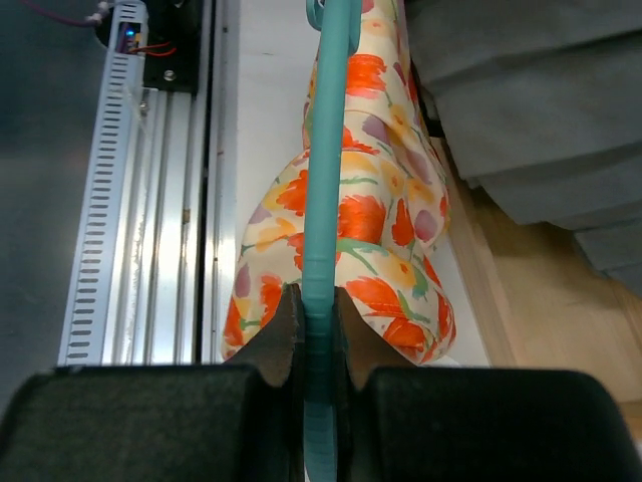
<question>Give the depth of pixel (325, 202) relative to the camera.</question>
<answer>around 12.4 centimeters</answer>
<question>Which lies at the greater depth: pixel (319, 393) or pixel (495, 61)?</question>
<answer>pixel (495, 61)</answer>
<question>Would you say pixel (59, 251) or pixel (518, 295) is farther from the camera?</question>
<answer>pixel (518, 295)</answer>
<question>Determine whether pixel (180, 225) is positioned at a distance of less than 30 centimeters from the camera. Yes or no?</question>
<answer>no</answer>
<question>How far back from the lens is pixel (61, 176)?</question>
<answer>around 45.0 centimeters</answer>
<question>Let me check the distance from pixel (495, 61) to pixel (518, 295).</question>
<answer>around 32.6 centimeters</answer>
